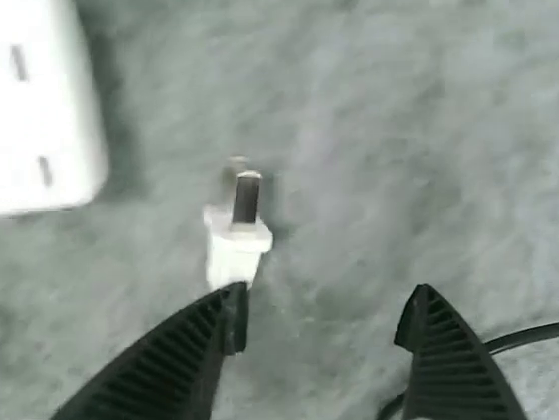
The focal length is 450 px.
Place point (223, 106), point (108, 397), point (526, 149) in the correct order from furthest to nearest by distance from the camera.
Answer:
point (526, 149)
point (223, 106)
point (108, 397)

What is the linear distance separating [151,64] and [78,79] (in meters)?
0.021

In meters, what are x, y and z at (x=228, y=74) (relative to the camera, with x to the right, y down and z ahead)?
(-0.013, -0.034, 0.115)

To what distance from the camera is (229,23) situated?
0.364ft

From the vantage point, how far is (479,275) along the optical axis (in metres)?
0.152

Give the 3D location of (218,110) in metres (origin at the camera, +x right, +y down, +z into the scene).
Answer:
(-0.016, -0.026, 0.118)

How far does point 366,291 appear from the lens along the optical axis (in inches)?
5.74

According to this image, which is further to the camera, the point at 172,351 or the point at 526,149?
the point at 526,149

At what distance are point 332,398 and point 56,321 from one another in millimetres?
95

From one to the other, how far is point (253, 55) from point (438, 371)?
0.085 m

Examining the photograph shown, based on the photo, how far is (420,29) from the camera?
119 millimetres

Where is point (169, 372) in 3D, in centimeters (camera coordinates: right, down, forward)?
(-2.2, 3.3, 9.1)

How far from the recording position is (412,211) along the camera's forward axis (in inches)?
5.44

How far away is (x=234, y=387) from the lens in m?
0.151

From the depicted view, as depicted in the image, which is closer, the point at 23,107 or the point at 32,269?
the point at 23,107

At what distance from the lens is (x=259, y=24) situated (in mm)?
112

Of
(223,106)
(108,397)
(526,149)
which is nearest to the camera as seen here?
(108,397)

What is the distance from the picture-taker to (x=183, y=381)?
3.54 inches

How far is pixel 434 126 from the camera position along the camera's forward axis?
0.129m

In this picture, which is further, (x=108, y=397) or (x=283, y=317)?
(x=283, y=317)

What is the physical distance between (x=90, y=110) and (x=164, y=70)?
0.070 ft

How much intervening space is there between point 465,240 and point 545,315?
0.164 ft

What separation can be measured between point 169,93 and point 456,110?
3.11 inches
